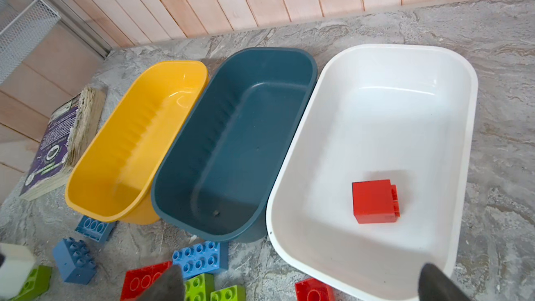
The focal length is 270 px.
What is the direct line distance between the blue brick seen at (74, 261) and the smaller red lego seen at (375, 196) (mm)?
Estimated: 397 mm.
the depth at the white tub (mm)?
339 mm, roughly.
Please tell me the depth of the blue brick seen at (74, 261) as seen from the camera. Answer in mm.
364 mm from the camera.
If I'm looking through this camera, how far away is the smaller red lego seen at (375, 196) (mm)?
It's roughly 269 mm from the lens.
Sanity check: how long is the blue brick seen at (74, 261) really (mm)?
68 mm, roughly.
